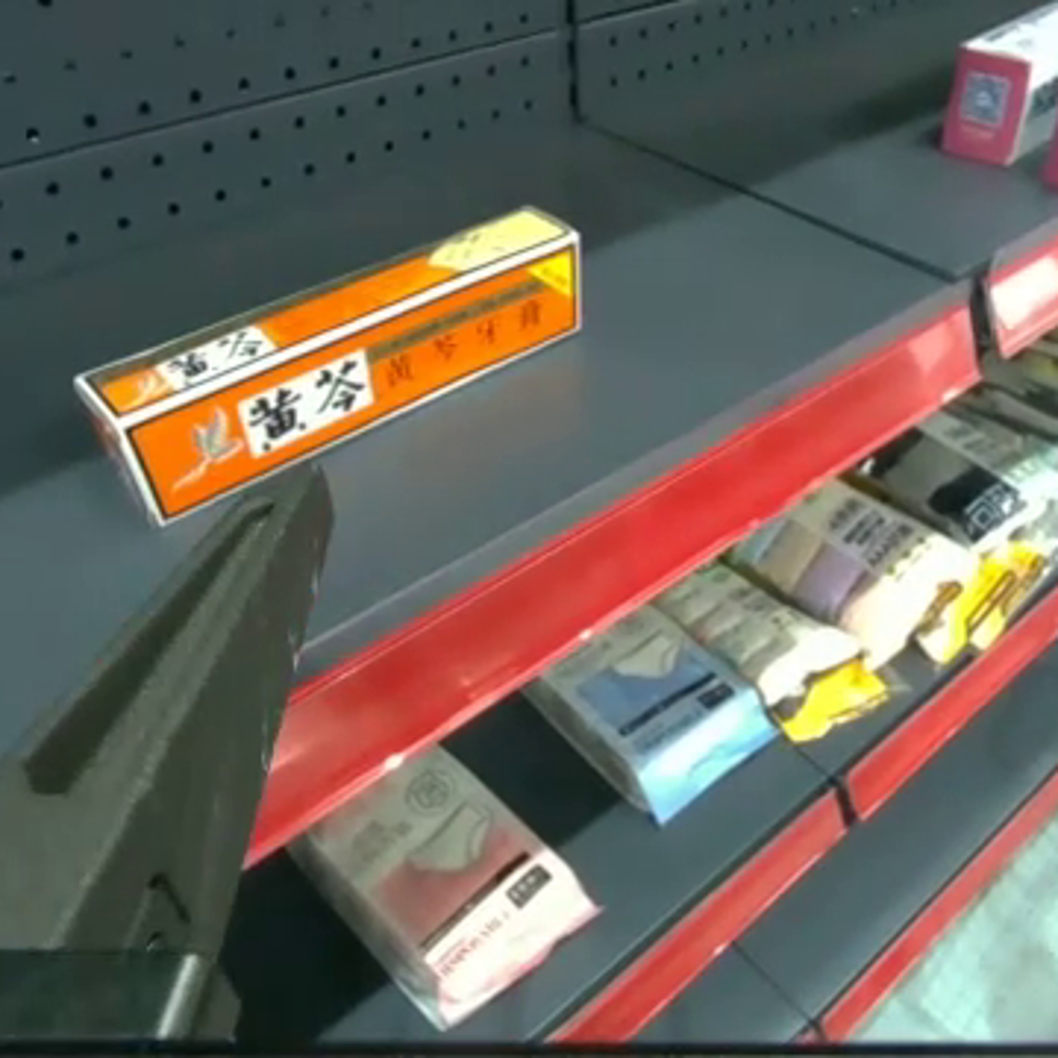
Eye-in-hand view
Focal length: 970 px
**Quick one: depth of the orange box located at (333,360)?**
34.0 centimeters

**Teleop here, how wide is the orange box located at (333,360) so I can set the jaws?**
5.2 centimeters

